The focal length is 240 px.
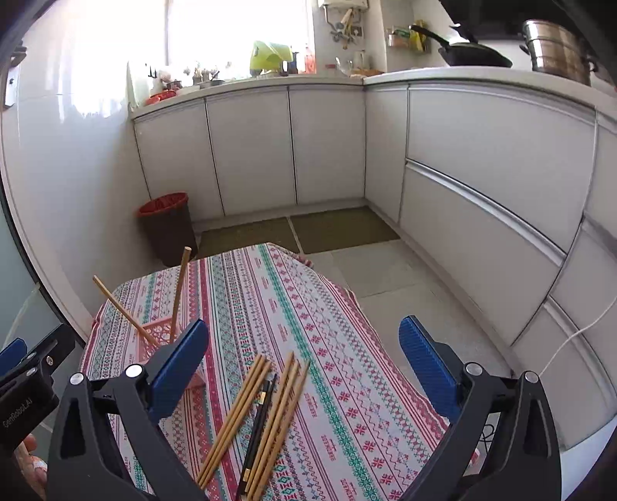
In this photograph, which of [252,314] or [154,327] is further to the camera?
[252,314]

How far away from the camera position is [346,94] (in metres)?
1.004

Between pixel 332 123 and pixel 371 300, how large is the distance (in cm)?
88.3

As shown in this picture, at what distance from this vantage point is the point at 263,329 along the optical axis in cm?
41.2

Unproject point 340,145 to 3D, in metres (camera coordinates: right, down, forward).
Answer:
(0.191, -0.581, 1.158)

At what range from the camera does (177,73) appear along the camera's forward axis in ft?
3.677

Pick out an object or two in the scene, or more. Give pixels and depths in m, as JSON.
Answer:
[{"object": "loose chopsticks", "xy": [247, 412], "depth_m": 0.279}, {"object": "basket", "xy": [154, 339], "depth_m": 0.294}]

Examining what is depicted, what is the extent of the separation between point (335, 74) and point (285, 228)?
3.924ft

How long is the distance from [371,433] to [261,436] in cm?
14.8

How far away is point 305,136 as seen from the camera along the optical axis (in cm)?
110.0

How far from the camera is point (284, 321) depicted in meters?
0.425

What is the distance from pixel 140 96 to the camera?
0.812m

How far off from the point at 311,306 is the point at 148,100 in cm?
131.3

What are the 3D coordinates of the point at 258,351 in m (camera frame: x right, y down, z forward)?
(-0.078, 0.163, 0.372)

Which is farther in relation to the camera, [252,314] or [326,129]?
[326,129]

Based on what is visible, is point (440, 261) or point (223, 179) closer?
point (440, 261)

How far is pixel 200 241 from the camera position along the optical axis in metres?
1.196

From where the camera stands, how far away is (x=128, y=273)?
2.611 ft
